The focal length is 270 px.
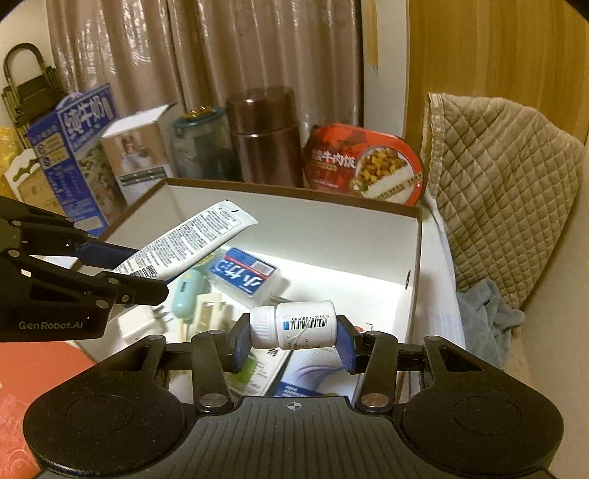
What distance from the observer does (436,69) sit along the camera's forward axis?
0.348 meters

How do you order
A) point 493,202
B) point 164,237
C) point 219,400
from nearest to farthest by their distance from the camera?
point 219,400 → point 164,237 → point 493,202

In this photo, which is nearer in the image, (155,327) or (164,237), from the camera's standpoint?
(164,237)

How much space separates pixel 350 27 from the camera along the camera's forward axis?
862 mm

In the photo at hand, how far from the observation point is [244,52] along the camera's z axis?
3.404 ft

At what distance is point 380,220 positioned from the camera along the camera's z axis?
270 millimetres

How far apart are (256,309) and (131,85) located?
1656 millimetres

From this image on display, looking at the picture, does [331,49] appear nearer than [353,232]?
No

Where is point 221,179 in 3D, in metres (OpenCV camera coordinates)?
(-0.132, -0.137, 0.480)

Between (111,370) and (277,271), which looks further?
(277,271)

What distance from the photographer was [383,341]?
0.087 metres

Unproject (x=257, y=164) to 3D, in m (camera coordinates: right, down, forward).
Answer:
(-0.058, -0.142, 0.416)

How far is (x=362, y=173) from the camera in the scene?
40.3 centimetres

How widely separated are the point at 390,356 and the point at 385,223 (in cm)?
21.2

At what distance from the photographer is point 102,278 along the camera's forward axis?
124 millimetres

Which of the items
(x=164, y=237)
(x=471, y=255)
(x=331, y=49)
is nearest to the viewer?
(x=164, y=237)

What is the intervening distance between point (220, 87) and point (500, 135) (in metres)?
1.222

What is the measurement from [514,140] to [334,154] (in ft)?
1.142

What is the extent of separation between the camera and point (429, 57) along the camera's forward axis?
1.104 ft

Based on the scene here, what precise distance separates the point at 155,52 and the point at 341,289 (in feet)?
4.924

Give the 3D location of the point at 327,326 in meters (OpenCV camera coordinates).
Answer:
(0.015, 0.033, 0.125)

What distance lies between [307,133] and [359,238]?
233 mm

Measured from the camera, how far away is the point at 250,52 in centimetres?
102.3
